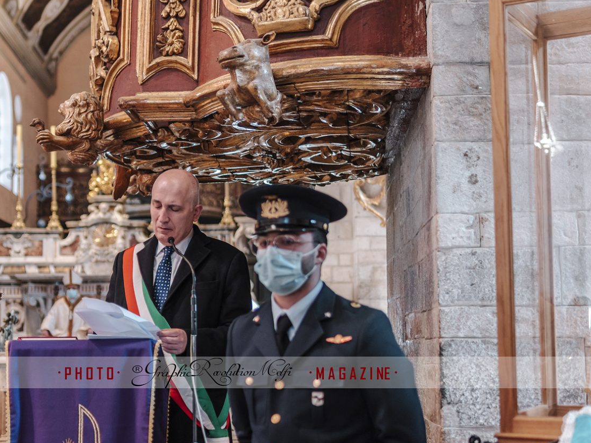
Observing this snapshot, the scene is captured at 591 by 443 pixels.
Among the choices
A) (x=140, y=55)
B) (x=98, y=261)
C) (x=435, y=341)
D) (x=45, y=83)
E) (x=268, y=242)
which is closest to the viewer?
(x=268, y=242)

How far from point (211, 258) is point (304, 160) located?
132cm

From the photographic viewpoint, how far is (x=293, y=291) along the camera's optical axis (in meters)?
2.23

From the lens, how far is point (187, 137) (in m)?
3.79

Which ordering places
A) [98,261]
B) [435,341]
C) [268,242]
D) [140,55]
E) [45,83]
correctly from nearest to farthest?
[268,242]
[435,341]
[140,55]
[98,261]
[45,83]

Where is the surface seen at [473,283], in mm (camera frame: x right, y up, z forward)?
(557, -195, 2814)

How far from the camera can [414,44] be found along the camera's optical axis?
3092mm

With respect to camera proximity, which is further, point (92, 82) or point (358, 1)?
point (92, 82)

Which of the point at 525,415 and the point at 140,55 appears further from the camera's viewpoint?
the point at 140,55

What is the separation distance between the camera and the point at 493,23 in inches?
103

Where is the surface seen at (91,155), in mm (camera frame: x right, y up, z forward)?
(-916, 295, 3907)

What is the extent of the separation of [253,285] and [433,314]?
9543 millimetres

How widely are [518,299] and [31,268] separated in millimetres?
10838

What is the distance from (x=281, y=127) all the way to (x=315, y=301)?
150cm

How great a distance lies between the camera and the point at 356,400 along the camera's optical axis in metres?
2.18

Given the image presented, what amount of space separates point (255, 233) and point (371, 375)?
18.4 inches

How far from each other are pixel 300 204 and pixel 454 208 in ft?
2.50

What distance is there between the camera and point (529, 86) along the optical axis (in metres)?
2.66

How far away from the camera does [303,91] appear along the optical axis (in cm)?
312

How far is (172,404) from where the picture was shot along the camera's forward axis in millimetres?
3117

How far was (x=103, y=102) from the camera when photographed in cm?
381

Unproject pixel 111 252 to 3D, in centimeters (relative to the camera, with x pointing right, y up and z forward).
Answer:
(-260, -44, 1229)

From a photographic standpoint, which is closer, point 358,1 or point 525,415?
point 525,415
